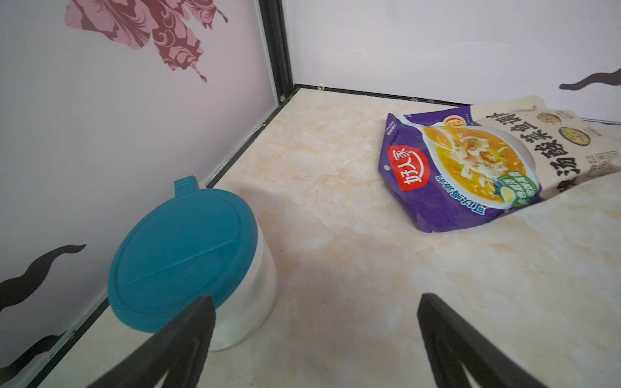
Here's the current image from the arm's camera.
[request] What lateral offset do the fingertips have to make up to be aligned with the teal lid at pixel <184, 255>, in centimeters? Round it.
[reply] 7 left
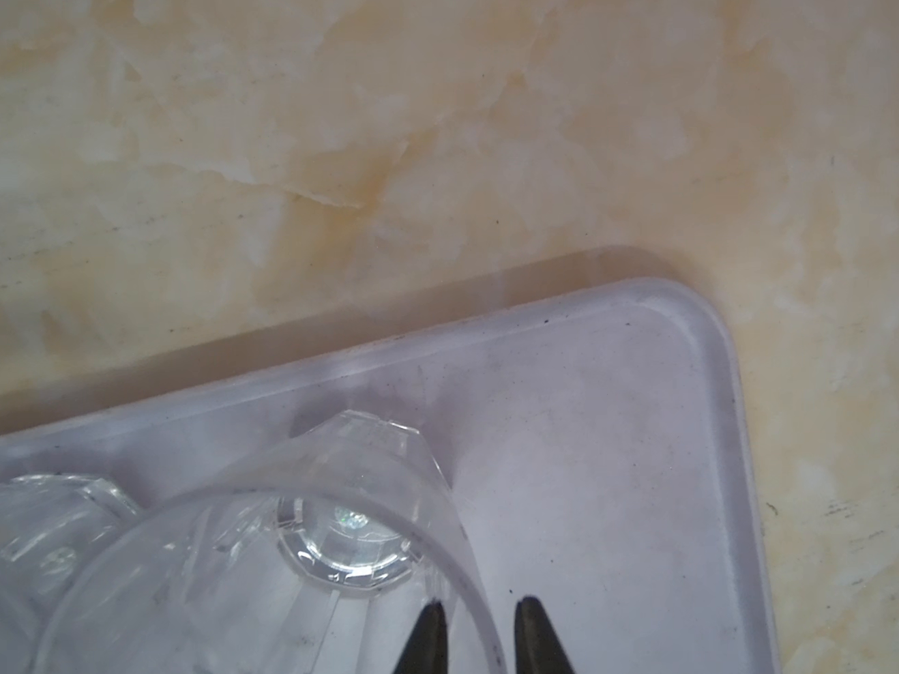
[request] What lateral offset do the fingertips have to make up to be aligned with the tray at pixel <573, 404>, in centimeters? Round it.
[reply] 4 right
